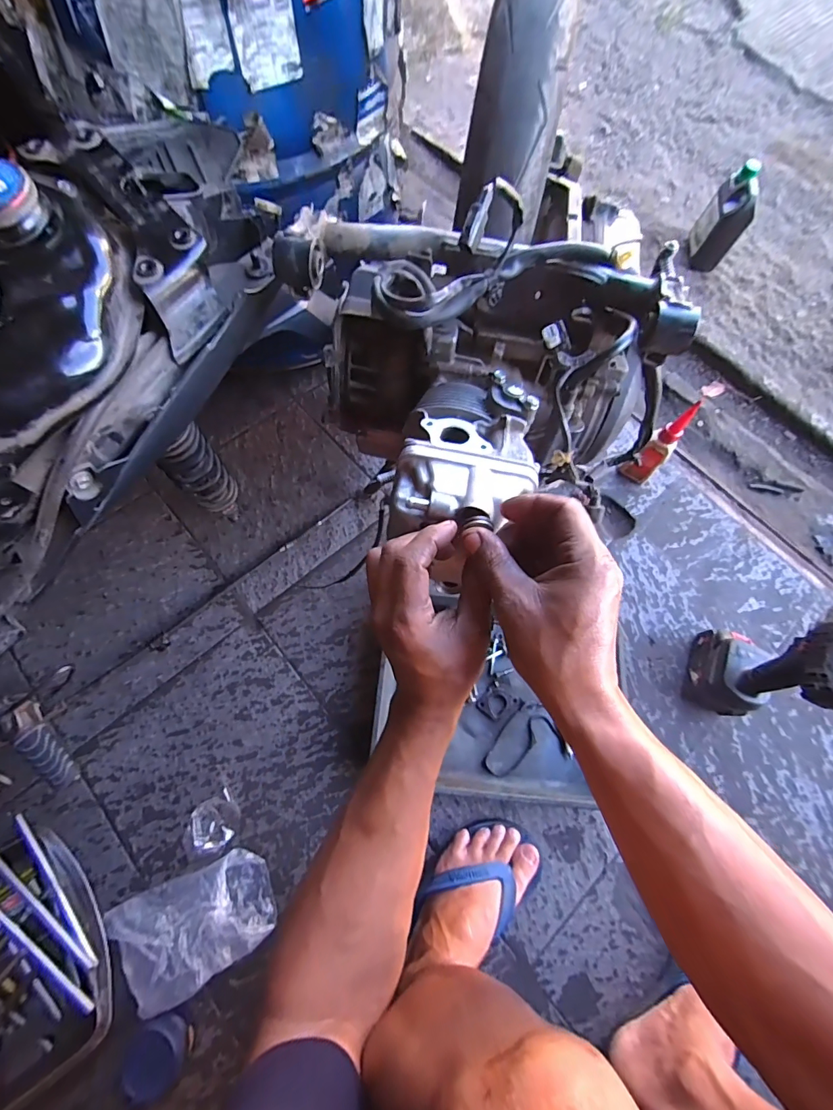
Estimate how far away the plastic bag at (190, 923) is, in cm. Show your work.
Endpoints: (121, 966), (273, 894)
Physical size ≈ 20.4 cm
Size in pixels = √((273 − 121)² + (966 − 894)²) = 168 px
Focal length ≈ 430 px
Depth = focal length × physical size / size in pixels = 430 × 20.4 / 168 = 52.2 cm
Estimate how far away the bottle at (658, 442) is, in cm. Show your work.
Endpoints: (622, 477), (702, 400)
Physical size ≈ 18.7 cm
Size in pixels = √((702 − 622)² + (477 − 400)²) = 111 px
Depth = focal length × physical size / size in pixels = 430 × 18.7 / 111 = 72.4 cm
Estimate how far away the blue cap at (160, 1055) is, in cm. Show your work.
Endpoints: (175, 1012), (136, 1109)
Physical size ≈ 11.6 cm
Size in pixels = √((175 − 136)² + (1109 − 1012)²) = 105 px
Depth = focal length × physical size / size in pixels = 430 × 11.6 / 105 = 47.5 cm
